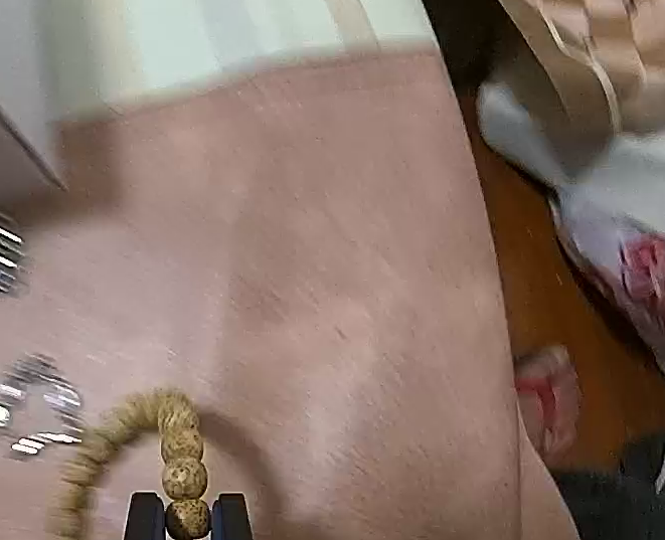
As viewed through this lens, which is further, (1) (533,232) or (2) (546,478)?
(1) (533,232)

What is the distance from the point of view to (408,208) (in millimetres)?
200

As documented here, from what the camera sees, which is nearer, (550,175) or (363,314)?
(363,314)

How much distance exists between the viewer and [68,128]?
0.663 feet

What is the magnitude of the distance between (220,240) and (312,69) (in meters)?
0.07

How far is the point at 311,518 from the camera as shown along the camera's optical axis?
168 mm

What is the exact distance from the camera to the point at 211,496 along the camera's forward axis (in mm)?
166

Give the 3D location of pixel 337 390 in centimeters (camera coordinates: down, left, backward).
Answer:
(3.5, -0.2, -18.0)

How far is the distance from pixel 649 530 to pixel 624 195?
39.0 centimetres

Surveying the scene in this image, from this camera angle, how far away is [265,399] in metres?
0.18

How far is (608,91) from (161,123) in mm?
429

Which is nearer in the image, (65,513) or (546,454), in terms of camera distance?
(65,513)

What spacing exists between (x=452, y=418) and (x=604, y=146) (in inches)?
19.19

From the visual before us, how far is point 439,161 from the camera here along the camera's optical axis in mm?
206

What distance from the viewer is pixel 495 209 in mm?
683

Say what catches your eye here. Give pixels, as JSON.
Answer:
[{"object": "bead bracelet", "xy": [181, 476]}]

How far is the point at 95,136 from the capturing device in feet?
0.66

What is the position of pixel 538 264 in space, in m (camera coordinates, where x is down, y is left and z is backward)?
(-0.011, -0.231, -0.665)
